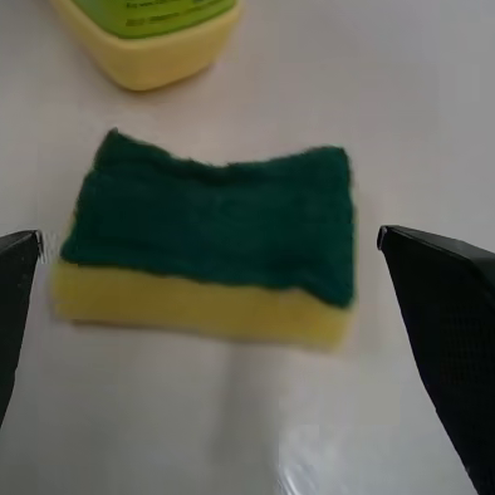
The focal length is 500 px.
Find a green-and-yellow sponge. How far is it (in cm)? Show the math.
Pixel: (236, 250)
Opposite edges: (73, 221), (352, 249)
Size in the image = sqrt((352 - 73)^2 + (249 - 221)^2) = 280 px
Physical size ≈ 8.0 cm
Distance = focal length * physical size / size in the image = 500 * 8.0 / 280 = 14.3 cm
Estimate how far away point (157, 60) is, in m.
0.161
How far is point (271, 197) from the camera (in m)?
0.149
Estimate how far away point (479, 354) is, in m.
0.069
